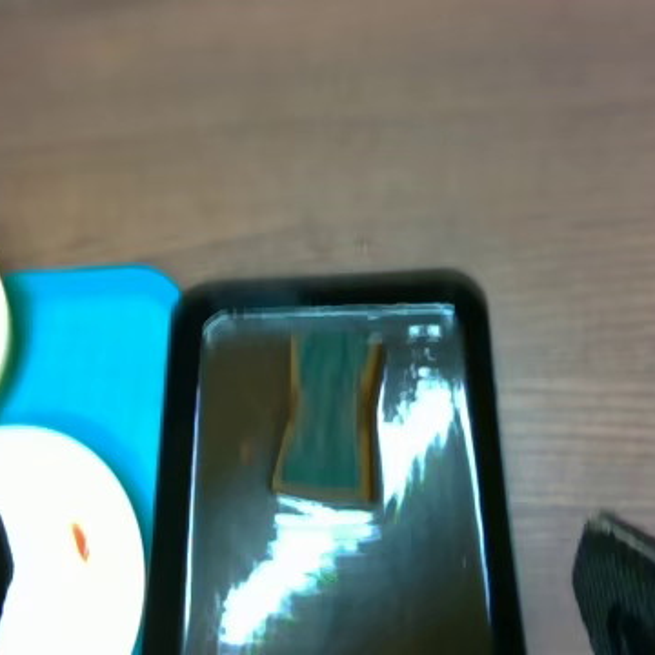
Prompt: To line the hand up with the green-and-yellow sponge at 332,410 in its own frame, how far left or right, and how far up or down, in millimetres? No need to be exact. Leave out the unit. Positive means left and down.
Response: (-25, 131)

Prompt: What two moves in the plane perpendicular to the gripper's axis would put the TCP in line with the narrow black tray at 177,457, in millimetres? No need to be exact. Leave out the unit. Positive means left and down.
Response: (70, 153)

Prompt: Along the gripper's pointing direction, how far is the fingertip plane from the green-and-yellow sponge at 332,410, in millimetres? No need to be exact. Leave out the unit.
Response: 244

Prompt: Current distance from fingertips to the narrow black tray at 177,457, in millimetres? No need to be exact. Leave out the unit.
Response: 280

